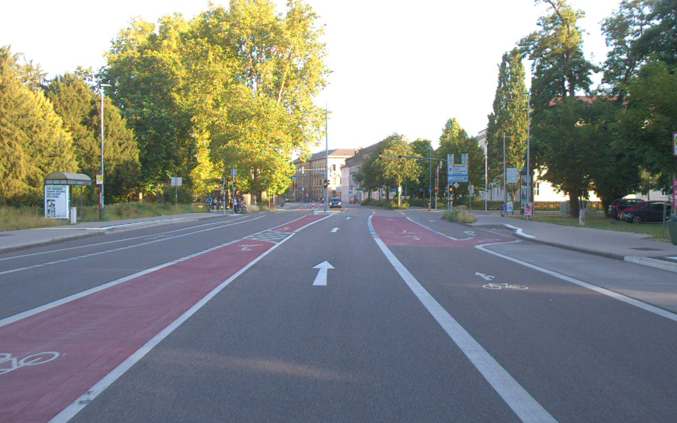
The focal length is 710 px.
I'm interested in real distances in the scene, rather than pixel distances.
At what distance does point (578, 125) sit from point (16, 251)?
39.9m

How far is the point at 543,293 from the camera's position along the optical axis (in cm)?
1133

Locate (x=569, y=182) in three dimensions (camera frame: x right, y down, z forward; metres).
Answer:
(15.79, -1.86, 48.04)

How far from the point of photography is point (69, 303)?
33.7 ft

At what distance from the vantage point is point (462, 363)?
649cm

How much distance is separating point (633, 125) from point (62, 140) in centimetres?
6424

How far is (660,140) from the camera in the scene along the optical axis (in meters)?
25.2

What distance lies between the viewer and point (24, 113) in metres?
72.3

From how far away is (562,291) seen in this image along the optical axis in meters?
11.6

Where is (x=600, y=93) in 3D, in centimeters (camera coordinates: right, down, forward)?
(2065, -888, 5520)

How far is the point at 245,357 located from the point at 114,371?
1.19 metres

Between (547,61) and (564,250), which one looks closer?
(564,250)

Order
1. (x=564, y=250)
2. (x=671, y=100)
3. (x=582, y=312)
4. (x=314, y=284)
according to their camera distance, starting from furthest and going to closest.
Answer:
1. (x=671, y=100)
2. (x=564, y=250)
3. (x=314, y=284)
4. (x=582, y=312)

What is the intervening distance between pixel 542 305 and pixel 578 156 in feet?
136

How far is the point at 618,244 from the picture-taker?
2240 cm

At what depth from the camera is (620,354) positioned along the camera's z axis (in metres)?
6.98

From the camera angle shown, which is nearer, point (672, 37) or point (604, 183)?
point (672, 37)

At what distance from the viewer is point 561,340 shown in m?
7.60

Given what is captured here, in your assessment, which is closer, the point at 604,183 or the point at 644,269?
the point at 644,269

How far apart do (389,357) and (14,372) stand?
10.8 ft

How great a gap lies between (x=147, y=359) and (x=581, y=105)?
54.1 metres

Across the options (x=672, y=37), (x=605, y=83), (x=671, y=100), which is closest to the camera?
(x=671, y=100)

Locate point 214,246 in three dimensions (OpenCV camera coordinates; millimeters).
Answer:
(-3919, 1055, 22576)
